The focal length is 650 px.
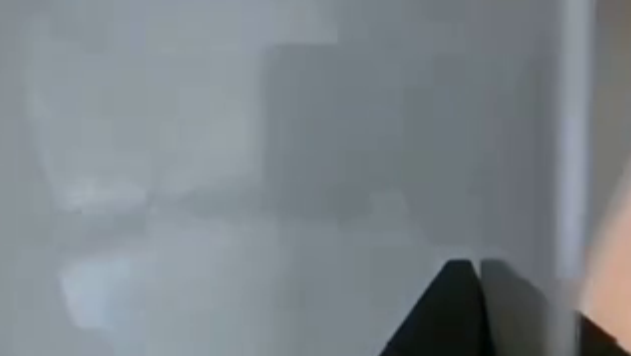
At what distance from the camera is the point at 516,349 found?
7.2 centimetres

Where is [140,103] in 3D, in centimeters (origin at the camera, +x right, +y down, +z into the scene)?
(-5.2, -2.3, 20.5)

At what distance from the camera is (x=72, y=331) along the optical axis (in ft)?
0.74

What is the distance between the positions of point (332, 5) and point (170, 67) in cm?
5.2

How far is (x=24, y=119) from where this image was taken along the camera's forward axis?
211mm

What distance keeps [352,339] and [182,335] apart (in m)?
0.06

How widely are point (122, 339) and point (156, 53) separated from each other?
0.314ft

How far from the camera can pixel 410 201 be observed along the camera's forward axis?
204 millimetres

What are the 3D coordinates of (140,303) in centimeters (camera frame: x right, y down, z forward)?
(-5.6, 4.1, 22.1)

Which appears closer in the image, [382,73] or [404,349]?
[404,349]

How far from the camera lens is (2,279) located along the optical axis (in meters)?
0.23

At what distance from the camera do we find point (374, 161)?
202 mm

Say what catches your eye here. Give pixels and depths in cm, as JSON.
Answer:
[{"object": "held basket", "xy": [162, 191], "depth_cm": 21.1}]

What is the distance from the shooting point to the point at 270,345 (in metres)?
0.22

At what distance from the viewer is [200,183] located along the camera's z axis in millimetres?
209

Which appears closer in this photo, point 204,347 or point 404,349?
point 404,349

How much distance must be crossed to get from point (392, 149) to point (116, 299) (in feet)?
0.34
